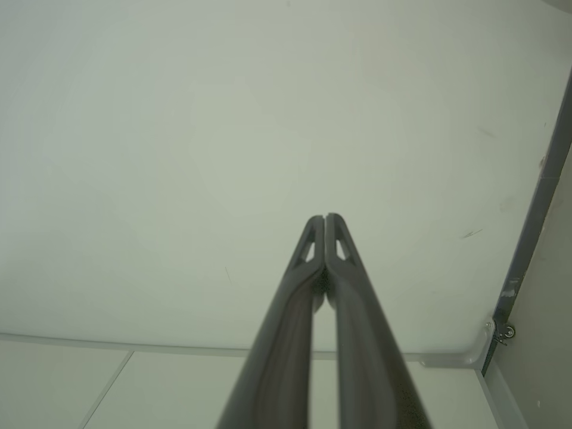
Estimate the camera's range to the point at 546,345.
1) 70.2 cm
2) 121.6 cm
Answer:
1
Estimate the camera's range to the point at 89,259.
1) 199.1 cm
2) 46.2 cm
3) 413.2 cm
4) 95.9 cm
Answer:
4
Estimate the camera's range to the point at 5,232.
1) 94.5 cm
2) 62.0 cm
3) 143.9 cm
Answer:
1
